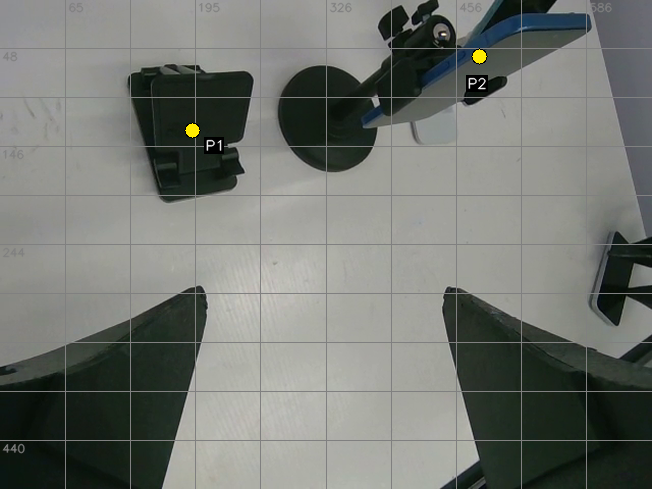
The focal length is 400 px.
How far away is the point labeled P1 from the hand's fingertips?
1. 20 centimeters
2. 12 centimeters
1. 20 centimeters
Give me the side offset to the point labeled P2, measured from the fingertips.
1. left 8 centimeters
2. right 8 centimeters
2. right 8 centimeters
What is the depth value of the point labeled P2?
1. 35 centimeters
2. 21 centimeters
2. 21 centimeters
